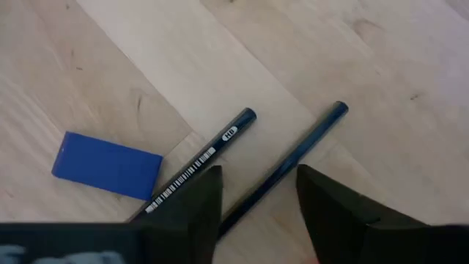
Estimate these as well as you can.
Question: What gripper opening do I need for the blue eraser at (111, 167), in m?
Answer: 0.019 m

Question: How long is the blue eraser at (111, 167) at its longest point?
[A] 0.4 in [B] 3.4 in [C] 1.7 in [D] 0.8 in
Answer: C

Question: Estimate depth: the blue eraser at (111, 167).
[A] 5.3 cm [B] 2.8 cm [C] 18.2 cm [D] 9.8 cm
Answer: D

